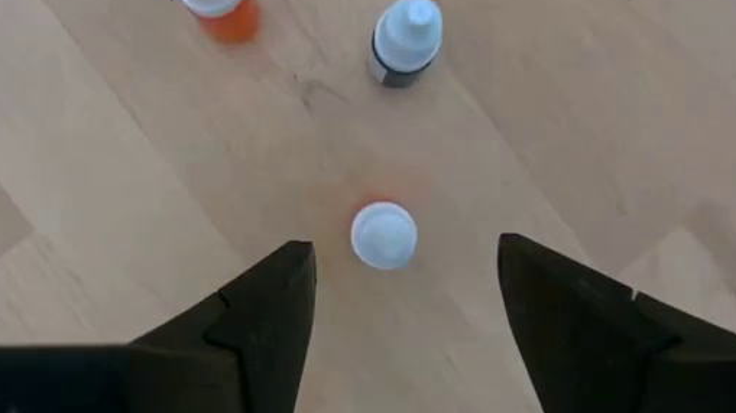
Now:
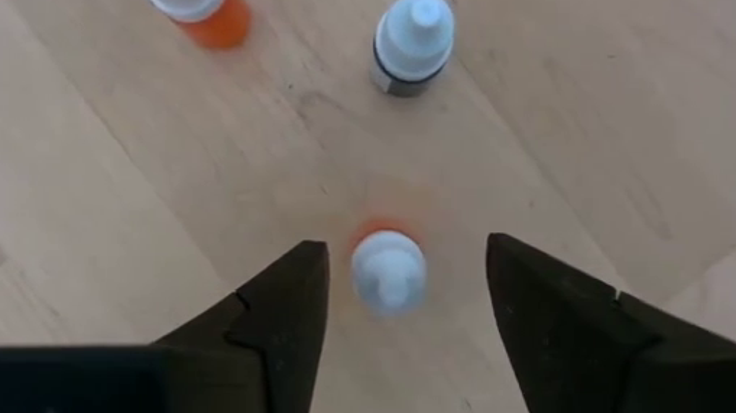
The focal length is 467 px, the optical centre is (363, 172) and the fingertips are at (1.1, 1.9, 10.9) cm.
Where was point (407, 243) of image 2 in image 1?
[400, 212]
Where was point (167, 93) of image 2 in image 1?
[184, 81]
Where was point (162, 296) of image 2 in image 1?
[177, 266]
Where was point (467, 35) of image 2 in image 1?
[451, 31]
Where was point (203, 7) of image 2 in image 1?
[224, 5]
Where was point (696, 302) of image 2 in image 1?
[648, 270]
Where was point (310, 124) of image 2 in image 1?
[312, 111]
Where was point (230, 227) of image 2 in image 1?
[241, 203]
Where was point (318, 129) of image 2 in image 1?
[320, 115]
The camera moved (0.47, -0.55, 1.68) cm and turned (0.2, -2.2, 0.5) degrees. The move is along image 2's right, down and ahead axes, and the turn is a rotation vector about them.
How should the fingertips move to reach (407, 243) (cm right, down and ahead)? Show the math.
Match in image 1: (400, 212)
Lens distortion: small
With the camera's turn undone = (400, 212) rotated by (-0.2, 2.2, -0.5) degrees = (418, 213)
Disparity in y = 213 - 243 = -30 px
Pixels from centre = 213 - 172 = 41 px
Depth = (focal length * move down - pixels from centre * move ahead) / disparity = (467 * (-0.55) - 41 * 1.68) / (-30) = (-256.85 - 68.88) / (-30) = -325.73 / (-30) = 10.9 cm
Right of the camera = (x - centre x) * depth / focal length = (407 - 363) * 10.9 / 467 = 1.0 cm
Down from the camera = (y - centre y) * depth / focal length = (243 - 172) * 10.9 / 467 = 1.7 cm
From the fingertips = (right, down, depth) - fingertips = (1.0, 1.7, 10.9) - (1.1, 1.9, 10.9) = (-0.1, -0.2, 0.0) cm
Is that point where the fingertips would close? yes
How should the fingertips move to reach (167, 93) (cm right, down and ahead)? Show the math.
Match in image 1: (184, 81)
Lens distortion: small
With the camera's turn undone = (184, 81) rotated by (-0.2, 2.2, -0.5) degrees = (204, 85)
Disparity in x = 204 - 167 = 37 px
Pixels from centre = 204 - 363 = -159 px
Depth = (focal length * move right - pixels from centre * move ahead) / disparity = (467 * 0.47 - (-159) * 1.68) / 37 = (219.49 - (-267.12)) / 37 = 486.61 / 37 = 13.2 cm
Right of the camera = (x - centre x) * depth / focal length = (167 - 363) * 13.2 / 467 = -5.5 cm
Down from the camera = (y - centre y) * depth / focal length = (93 - 172) * 13.2 / 467 = -2.2 cm
From the fingertips = (right, down, depth) - fingertips = (-5.5, -2.2, 13.2) - (1.1, 1.9, 10.9) = (-6.6, -4.1, 2.3) cm
Is that point where the fingertips would close? no
